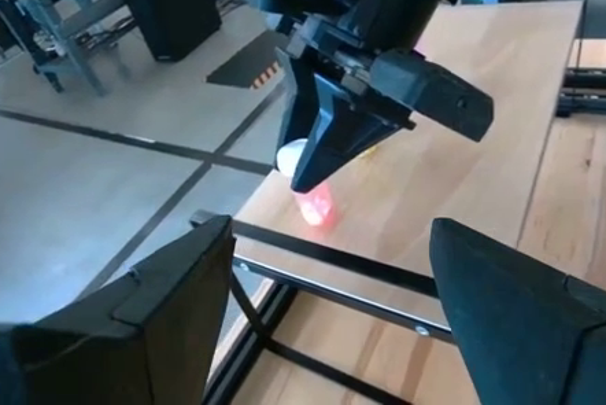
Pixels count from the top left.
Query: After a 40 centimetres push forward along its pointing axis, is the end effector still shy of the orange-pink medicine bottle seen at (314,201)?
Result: nope
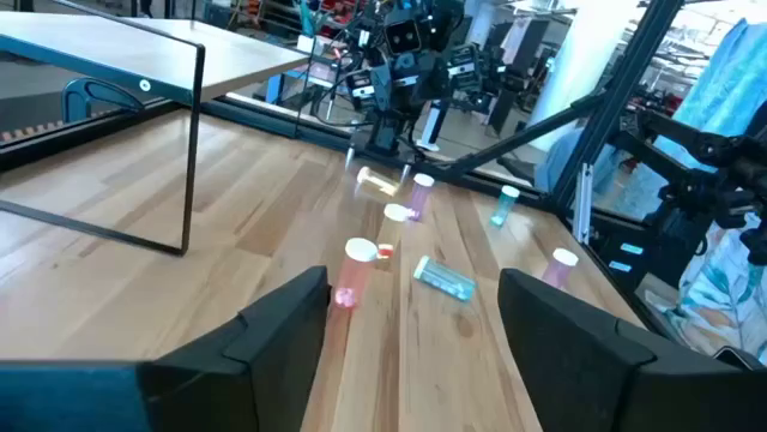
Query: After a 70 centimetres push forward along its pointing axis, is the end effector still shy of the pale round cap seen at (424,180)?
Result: nope
